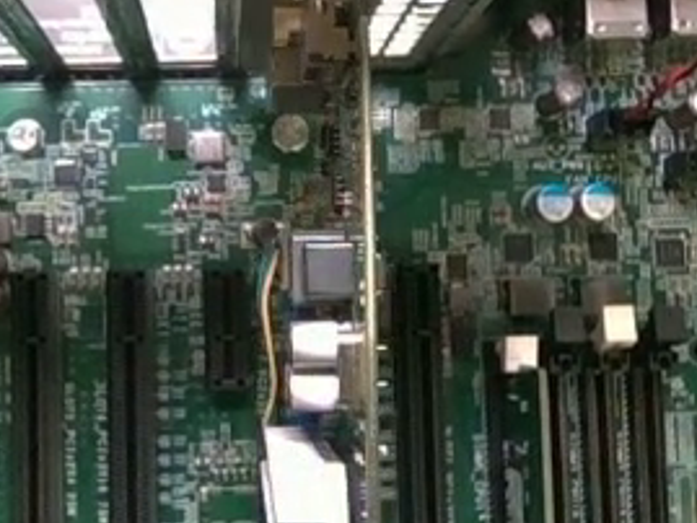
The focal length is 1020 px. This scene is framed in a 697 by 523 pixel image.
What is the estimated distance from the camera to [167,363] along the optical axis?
0.725 ft

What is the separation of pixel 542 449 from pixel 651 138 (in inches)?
2.86

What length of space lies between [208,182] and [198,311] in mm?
29

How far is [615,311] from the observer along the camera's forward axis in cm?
21.4

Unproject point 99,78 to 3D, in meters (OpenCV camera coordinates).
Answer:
(-0.055, -0.041, 0.221)

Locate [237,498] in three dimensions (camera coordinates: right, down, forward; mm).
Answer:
(-24, 51, 221)

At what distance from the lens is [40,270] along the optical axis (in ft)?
0.702

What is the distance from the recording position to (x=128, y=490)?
0.218 metres

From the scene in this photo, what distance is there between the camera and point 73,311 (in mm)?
219

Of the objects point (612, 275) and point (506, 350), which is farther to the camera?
point (612, 275)

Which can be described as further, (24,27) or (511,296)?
(511,296)

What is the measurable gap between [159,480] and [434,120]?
0.099 metres

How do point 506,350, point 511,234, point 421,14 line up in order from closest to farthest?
point 421,14 < point 506,350 < point 511,234

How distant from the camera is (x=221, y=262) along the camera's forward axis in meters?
0.223

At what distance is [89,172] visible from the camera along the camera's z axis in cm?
22.1

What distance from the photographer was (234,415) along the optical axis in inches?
8.75

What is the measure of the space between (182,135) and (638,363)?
11.0 cm
